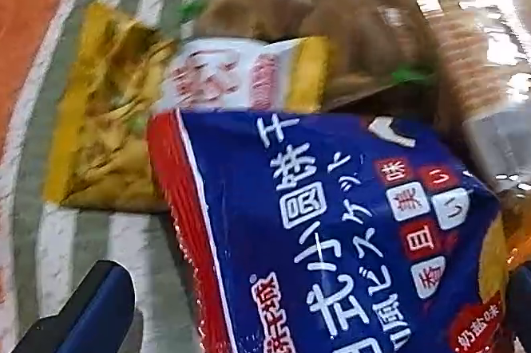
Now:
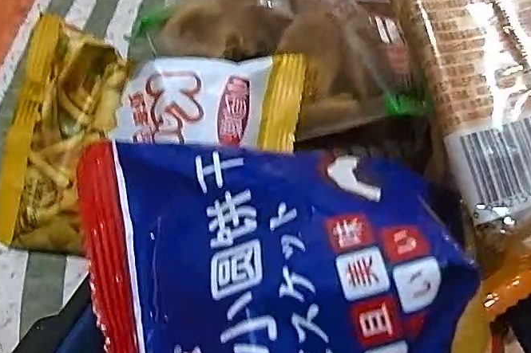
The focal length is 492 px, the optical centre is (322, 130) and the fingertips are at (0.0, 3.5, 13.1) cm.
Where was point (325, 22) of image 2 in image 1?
[341, 9]
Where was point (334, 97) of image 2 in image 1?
[352, 73]
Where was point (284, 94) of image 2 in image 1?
[309, 69]
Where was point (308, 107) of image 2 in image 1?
[331, 81]
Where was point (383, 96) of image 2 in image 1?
[394, 72]
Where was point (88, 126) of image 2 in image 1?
[136, 97]
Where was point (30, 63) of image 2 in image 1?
[81, 44]
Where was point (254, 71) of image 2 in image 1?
[281, 50]
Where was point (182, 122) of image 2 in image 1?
[220, 92]
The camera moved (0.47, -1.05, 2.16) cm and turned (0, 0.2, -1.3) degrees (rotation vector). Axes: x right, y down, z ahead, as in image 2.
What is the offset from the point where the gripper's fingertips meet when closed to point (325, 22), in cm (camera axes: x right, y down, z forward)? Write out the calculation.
Same point in image 1: (341, 9)
Lens distortion: too large to triangulate
Depth by eye ≈ 13.8 cm
Right of the camera = (x - centre x) · depth / focal length = (325 - 322) · 13.8 / 492 = 0.1 cm
Down from the camera = (y - centre y) · depth / focal length = (22 - 130) · 13.8 / 492 = -3.0 cm
From the fingertips = (right, down, depth) - fingertips = (0.1, -3.0, 13.8) - (0.0, 3.5, 13.1) = (0.1, -6.5, 0.7) cm
Between the fingers? no
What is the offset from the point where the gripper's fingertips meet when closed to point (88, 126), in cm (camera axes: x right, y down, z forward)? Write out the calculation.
Same point in image 1: (136, 97)
Lens distortion: too large to triangulate
Depth by eye ≈ 12.0 cm
Right of the camera ≈ -6.2 cm
Down from the camera ≈ -0.1 cm
From the fingertips = (right, down, depth) - fingertips = (-6.2, -0.1, 12.0) - (0.0, 3.5, 13.1) = (-6.2, -3.6, -1.1) cm
Between the fingers? no
